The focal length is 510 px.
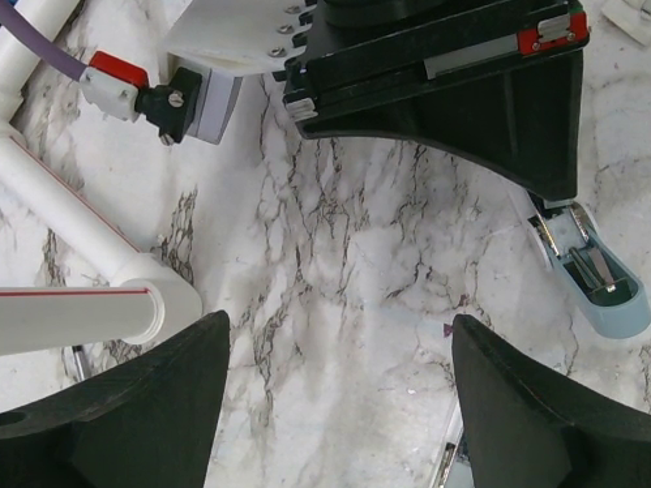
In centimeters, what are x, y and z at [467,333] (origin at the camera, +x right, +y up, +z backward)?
(3.6, -2.3, -12.7)

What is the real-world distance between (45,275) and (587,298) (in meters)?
0.324

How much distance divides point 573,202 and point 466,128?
78 millimetres

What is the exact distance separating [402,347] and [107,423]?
208 mm

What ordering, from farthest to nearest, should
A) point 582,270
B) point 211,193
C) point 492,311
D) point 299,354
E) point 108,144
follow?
point 108,144 > point 211,193 > point 299,354 > point 492,311 > point 582,270

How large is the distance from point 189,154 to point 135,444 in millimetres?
251

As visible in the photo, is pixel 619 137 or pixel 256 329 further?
pixel 256 329

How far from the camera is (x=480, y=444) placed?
11.1cm

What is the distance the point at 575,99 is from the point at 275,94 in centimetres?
17.8

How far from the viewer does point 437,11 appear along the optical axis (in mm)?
148

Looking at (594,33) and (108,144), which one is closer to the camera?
(594,33)

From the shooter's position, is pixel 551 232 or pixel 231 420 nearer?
pixel 551 232

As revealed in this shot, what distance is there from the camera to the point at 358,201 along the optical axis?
0.284 metres

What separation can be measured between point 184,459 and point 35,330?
11.5 cm

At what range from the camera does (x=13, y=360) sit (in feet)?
1.143

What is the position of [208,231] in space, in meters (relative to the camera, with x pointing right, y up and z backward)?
(-0.069, 0.007, -0.311)

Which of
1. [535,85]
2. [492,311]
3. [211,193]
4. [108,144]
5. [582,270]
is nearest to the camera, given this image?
[535,85]

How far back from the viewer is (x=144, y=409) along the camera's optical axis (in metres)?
0.092

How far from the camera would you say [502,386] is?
0.094 metres

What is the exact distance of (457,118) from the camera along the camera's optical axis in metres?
0.188

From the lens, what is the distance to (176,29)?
0.654ft

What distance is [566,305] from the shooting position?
24.7 centimetres

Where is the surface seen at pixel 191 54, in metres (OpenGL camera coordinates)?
(-0.049, 0.069, -0.193)
